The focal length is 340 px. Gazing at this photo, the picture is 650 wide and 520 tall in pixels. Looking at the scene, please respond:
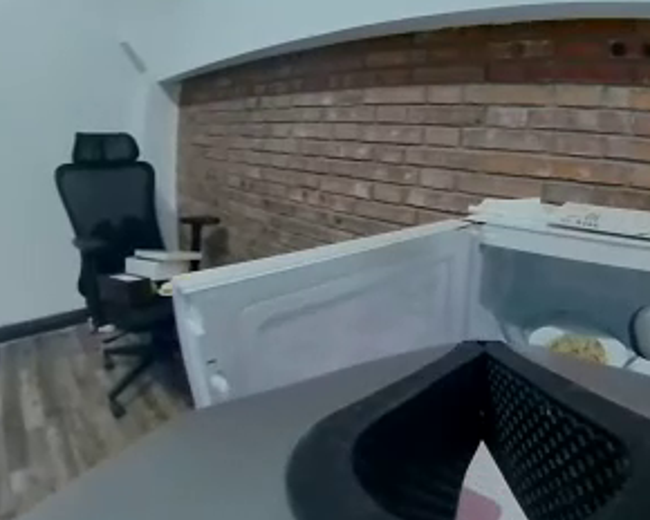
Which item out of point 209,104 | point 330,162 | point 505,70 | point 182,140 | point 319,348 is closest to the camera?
point 319,348

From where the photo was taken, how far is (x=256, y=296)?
28.9 centimetres

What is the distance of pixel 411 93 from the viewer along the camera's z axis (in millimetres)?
864

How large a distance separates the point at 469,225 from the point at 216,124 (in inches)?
64.35

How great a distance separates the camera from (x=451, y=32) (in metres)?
0.724

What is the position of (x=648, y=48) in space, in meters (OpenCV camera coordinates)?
(0.634, -0.423, 0.383)

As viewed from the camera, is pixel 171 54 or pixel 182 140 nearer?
pixel 171 54

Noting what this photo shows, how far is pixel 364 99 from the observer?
3.266 ft

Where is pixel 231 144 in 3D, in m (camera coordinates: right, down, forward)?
(-0.461, -0.518, 1.646)

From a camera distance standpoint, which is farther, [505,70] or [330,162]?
[330,162]

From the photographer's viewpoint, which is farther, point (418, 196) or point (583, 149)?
point (418, 196)

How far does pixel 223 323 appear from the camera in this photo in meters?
0.276

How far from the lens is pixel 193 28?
1.571m

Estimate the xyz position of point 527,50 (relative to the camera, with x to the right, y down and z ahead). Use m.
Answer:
(0.441, -0.487, 0.590)

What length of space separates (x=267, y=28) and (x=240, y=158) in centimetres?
62.2

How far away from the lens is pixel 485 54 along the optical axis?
0.673 m

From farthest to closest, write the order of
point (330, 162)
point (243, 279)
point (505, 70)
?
point (330, 162)
point (505, 70)
point (243, 279)

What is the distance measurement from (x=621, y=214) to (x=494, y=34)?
569mm

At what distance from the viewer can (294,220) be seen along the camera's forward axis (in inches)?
53.79

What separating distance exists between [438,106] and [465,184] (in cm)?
23.0

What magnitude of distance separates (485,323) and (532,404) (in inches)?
20.40

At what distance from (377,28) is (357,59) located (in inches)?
8.18

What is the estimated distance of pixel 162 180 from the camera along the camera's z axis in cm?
222.1
